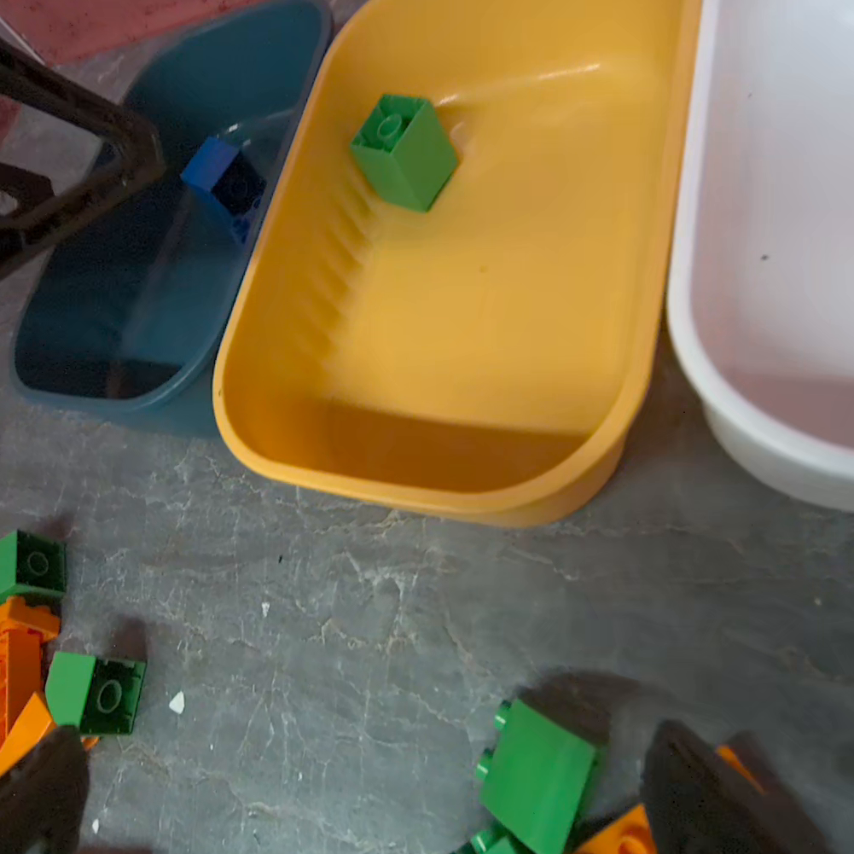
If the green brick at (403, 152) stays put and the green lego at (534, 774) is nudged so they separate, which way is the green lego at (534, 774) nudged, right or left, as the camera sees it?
right
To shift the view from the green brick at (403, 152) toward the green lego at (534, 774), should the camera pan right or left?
right
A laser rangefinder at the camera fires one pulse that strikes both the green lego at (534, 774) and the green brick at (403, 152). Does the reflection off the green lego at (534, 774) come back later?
no
